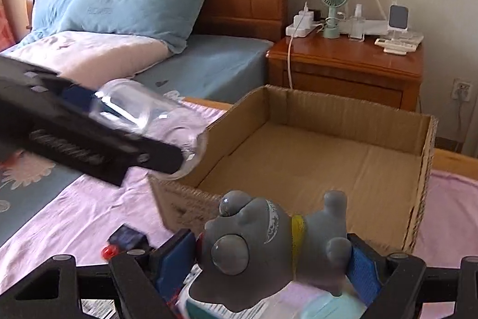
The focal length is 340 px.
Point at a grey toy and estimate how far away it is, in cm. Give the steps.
Location: (256, 248)
Edges: (198, 251), (350, 251)
Apparent size = 350 - 198 = 152 px
Real size ≈ 5.7 cm
Distance = focal length * real size / apparent size = 340 * 5.7 / 152 = 12.8 cm
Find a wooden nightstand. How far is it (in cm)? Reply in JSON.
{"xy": [347, 67], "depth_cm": 94.6}
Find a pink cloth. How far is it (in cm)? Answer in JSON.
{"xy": [464, 219], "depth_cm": 35.3}
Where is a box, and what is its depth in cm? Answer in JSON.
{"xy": [284, 146], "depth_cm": 46.6}
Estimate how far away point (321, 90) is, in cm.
102.8
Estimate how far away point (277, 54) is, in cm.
101.3
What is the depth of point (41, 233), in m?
0.35
